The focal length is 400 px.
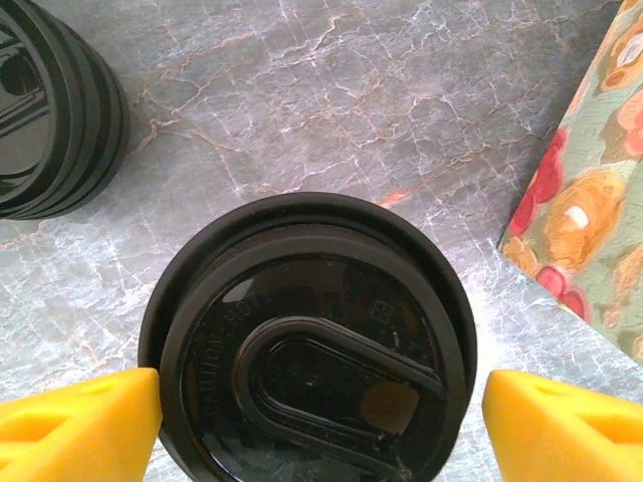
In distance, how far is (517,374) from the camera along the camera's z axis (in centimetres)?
8.6

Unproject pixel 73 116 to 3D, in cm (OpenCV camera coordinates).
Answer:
(-8.9, -4.6, 14.3)

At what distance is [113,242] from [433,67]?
0.627 feet

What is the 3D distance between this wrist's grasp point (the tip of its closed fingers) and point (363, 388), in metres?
0.011

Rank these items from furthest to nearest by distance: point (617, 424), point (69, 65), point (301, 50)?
point (301, 50)
point (69, 65)
point (617, 424)

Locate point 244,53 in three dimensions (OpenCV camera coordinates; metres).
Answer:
(-0.037, -0.096, 0.201)

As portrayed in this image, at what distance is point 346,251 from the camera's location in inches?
3.58

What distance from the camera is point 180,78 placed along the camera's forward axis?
200 mm

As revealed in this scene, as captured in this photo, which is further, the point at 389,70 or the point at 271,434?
the point at 389,70

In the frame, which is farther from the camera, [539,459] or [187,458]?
[187,458]

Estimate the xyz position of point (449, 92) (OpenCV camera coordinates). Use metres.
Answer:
(0.070, -0.079, 0.208)

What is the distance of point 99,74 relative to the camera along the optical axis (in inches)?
6.34

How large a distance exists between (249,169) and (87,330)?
12.1cm

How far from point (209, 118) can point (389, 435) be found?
169 millimetres

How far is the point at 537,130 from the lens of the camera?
0.695ft

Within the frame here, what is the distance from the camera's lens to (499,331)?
0.220 metres

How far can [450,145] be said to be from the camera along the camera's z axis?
21.0cm

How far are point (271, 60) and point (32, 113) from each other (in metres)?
0.109

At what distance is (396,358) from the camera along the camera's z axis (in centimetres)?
9.3

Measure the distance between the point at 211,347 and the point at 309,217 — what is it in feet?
0.131

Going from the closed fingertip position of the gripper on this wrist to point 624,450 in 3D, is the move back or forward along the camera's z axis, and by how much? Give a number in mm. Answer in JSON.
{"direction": "back", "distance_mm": 35}

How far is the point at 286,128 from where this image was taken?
20.5cm

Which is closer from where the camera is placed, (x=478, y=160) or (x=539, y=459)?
(x=539, y=459)

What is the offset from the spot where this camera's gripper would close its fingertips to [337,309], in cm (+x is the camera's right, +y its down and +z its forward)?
(0.4, -1.8, 0.1)

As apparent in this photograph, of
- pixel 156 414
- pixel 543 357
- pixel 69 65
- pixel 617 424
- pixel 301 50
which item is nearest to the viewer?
pixel 617 424

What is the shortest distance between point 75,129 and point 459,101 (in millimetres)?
180

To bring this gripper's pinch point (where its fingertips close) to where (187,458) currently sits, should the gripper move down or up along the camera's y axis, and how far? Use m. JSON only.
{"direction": "down", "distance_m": 0.018}
